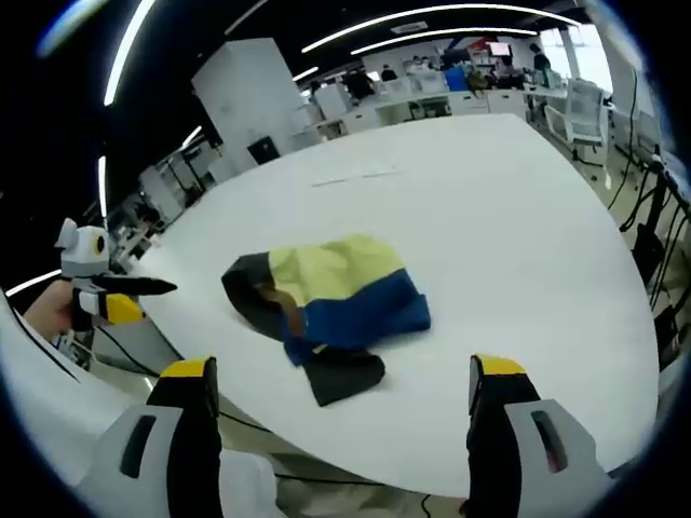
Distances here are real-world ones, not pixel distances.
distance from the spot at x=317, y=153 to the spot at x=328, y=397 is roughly 1043 mm
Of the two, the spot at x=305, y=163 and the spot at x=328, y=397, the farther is the spot at x=305, y=163.
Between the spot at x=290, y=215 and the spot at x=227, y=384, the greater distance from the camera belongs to the spot at x=290, y=215.
